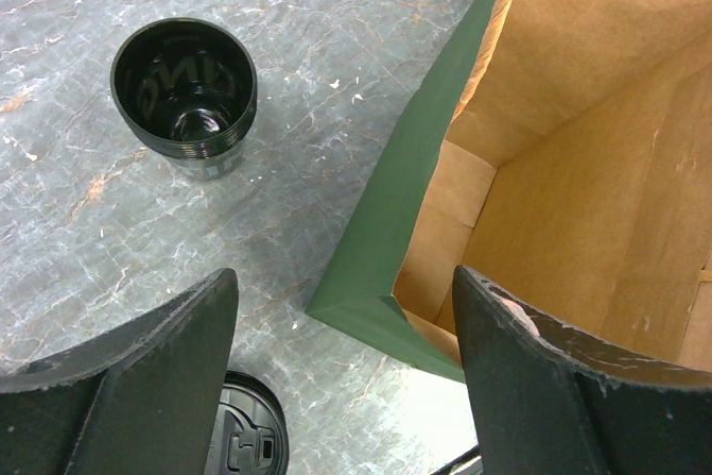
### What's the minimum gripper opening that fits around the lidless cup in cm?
9.2

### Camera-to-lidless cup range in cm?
35.7

